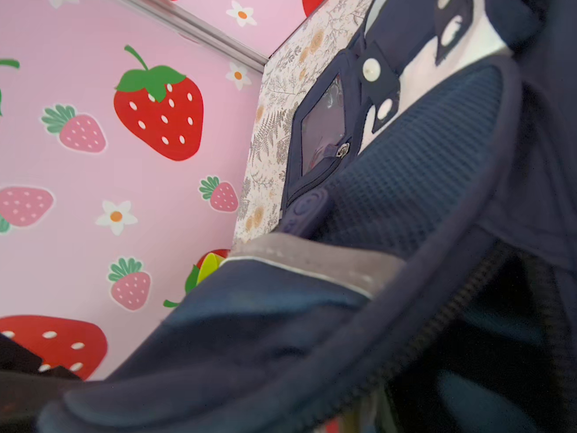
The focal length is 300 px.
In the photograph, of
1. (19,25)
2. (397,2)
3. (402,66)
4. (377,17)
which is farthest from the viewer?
(19,25)

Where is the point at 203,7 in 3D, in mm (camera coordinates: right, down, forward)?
(-173, -411, 638)

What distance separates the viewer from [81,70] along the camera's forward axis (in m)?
0.60

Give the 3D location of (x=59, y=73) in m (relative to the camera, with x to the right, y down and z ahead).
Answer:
(-0.399, -0.239, 0.585)

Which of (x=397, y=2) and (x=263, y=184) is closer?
(x=397, y=2)

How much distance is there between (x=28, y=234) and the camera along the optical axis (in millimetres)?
562

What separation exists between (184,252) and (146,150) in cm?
20.9

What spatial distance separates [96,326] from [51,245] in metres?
0.15

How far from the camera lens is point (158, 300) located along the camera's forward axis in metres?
0.65

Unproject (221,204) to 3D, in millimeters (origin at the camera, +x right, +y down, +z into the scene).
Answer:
(-148, -27, 714)

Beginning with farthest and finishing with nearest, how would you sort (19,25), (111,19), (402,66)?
1. (111,19)
2. (19,25)
3. (402,66)

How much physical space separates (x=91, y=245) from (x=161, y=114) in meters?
0.27

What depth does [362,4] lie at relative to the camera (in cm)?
39.2

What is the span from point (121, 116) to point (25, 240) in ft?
0.83

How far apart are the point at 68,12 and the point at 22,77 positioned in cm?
14.0

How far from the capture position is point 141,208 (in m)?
0.64

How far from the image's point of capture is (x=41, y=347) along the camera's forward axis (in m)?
0.57

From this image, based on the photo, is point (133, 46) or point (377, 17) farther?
point (133, 46)

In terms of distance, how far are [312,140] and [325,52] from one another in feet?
0.72

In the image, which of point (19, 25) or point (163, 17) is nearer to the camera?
point (19, 25)

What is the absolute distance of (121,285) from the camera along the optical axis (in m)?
0.62

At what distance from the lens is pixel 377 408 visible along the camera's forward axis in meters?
0.08

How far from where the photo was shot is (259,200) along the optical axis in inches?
22.58
